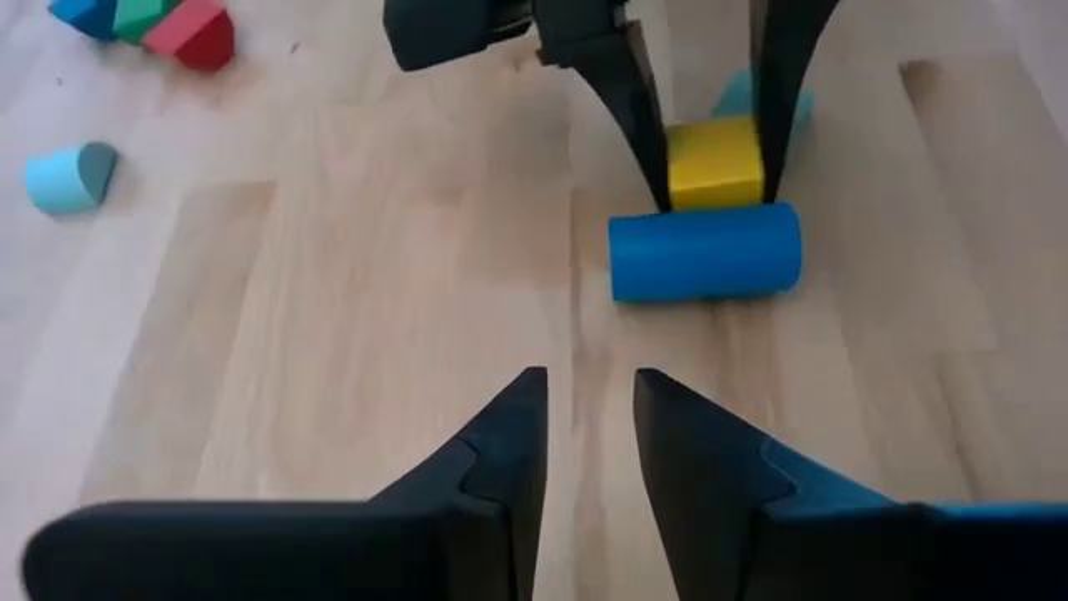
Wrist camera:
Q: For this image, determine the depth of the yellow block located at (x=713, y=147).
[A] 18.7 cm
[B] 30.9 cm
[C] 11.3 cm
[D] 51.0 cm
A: A
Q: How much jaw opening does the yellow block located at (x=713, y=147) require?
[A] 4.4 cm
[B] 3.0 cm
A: B
